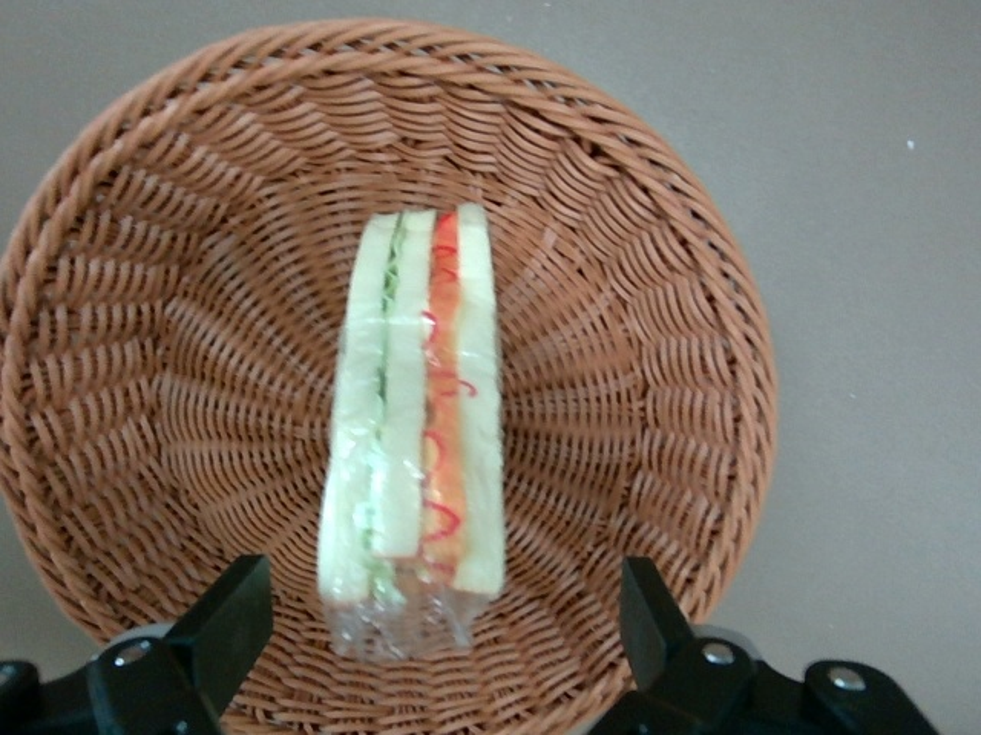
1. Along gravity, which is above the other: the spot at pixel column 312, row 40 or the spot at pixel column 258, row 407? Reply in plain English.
The spot at pixel column 312, row 40 is higher.
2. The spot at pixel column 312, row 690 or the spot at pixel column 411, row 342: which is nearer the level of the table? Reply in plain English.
It's the spot at pixel column 312, row 690.
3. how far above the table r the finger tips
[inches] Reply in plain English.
The drop is 4.6 in.
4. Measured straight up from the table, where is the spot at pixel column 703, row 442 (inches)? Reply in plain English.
It's 1.5 in up.
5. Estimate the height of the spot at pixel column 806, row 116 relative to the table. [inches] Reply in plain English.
It's 0.0 in up.
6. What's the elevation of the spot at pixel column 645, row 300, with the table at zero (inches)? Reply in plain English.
Its height is 0.9 in.
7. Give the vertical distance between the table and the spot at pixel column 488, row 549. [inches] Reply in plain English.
It's 4.7 in up.
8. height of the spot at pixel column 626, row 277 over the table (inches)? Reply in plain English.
It's 0.7 in up.
